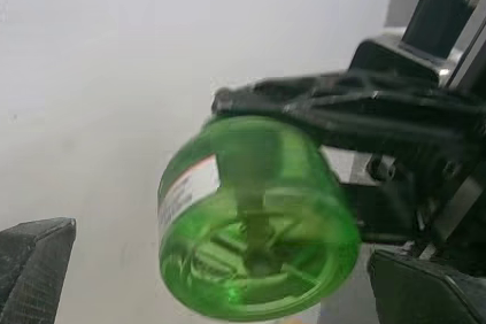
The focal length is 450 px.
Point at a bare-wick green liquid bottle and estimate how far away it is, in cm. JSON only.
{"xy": [259, 238], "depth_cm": 10.4}
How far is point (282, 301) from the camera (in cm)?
11.5
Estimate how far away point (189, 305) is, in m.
0.12
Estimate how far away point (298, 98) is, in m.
0.12
